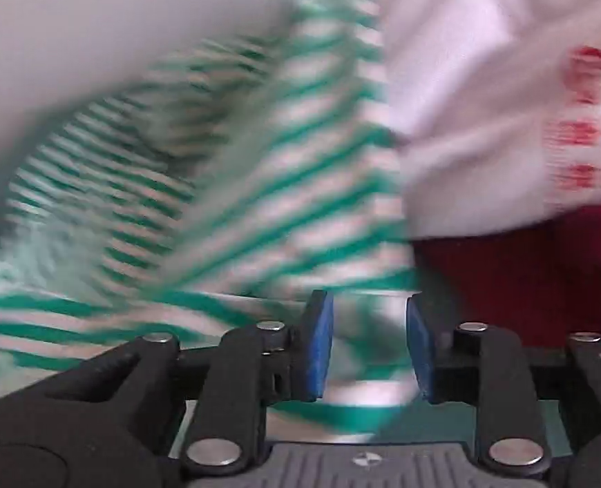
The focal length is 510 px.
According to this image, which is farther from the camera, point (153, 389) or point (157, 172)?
point (157, 172)

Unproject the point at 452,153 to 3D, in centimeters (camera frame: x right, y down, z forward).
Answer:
(5.3, -3.2, 17.3)

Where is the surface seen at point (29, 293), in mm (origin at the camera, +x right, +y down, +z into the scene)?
(-166, 35, 282)

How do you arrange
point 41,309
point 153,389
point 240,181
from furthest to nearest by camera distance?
1. point 41,309
2. point 240,181
3. point 153,389

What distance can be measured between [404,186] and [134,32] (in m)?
0.43

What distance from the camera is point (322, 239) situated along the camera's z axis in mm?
183

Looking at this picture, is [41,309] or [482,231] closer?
[482,231]

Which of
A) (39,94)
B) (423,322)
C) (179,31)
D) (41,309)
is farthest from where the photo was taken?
(39,94)

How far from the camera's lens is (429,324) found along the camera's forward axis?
103mm

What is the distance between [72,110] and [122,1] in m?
0.14

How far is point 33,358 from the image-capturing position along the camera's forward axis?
24.6 centimetres

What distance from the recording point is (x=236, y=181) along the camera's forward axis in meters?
0.21

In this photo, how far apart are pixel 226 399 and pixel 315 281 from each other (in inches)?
4.17

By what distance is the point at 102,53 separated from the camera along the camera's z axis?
52.6cm

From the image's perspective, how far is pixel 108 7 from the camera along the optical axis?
47.6cm

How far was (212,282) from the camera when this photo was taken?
0.20m

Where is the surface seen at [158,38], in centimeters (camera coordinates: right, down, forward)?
(-15.4, -20.9, 49.2)

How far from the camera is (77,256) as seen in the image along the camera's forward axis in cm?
29.9

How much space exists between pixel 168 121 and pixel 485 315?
9.79 inches

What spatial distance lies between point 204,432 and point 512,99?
0.15 meters

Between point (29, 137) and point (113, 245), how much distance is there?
1.143ft

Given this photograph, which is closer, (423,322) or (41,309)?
(423,322)

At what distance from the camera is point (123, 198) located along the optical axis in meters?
0.32
